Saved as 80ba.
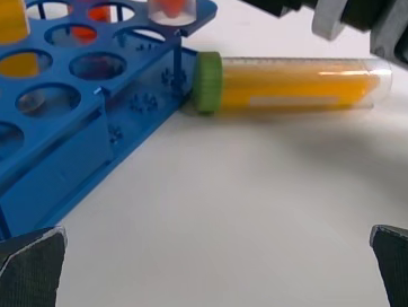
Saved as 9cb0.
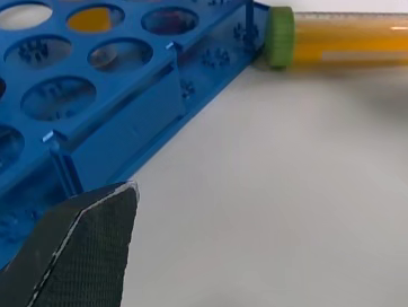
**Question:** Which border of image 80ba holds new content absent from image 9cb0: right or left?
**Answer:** right

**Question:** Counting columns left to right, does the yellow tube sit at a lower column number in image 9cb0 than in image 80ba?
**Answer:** no

